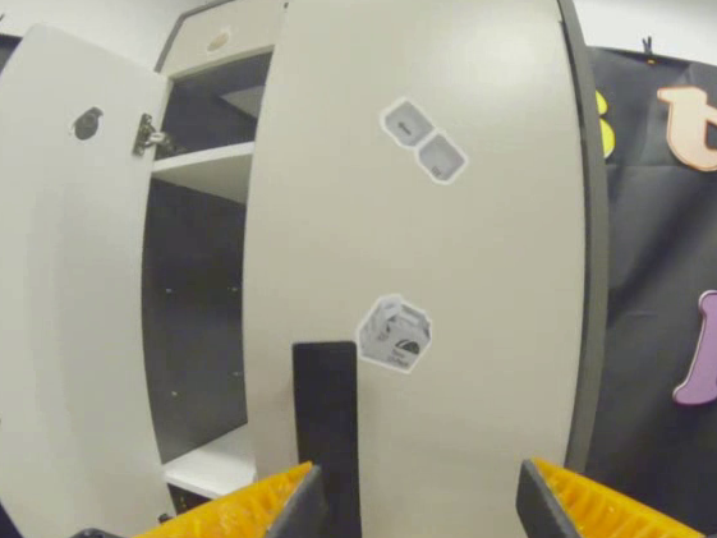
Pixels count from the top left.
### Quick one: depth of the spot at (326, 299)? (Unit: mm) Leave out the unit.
274

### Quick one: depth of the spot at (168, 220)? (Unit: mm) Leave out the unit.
493

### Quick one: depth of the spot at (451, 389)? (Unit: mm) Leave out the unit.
281

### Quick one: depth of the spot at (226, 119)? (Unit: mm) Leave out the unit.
581

